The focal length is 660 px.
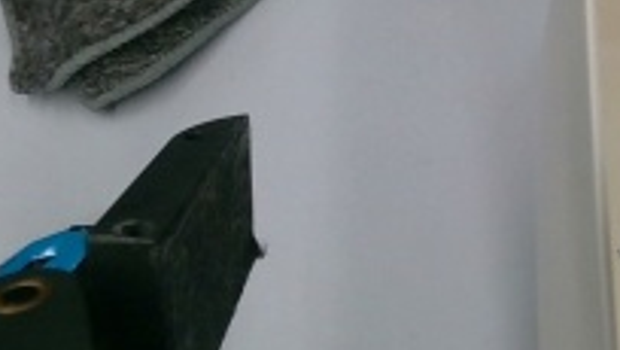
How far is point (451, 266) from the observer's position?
0.258 m

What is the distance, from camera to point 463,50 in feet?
0.926

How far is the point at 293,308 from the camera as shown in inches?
10.48

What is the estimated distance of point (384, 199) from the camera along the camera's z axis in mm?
271

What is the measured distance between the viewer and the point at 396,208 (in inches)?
10.59

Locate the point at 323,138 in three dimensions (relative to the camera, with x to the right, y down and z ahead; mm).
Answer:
(7, -16, 284)

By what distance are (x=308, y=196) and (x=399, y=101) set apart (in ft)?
0.183

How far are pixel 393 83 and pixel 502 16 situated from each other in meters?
0.058

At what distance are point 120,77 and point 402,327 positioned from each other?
0.158m

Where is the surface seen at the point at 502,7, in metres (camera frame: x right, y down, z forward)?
(0.087, -0.075, 0.284)

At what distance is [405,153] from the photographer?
0.275 m

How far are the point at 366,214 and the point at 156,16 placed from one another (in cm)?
12.1

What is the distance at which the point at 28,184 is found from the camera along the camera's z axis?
12.00 inches

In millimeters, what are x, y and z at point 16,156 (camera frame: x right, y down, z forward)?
(-130, -9, 310)

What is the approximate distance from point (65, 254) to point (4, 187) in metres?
0.059

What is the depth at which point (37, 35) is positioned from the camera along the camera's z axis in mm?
294

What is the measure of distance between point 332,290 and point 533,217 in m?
0.084

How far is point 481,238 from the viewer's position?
259 millimetres
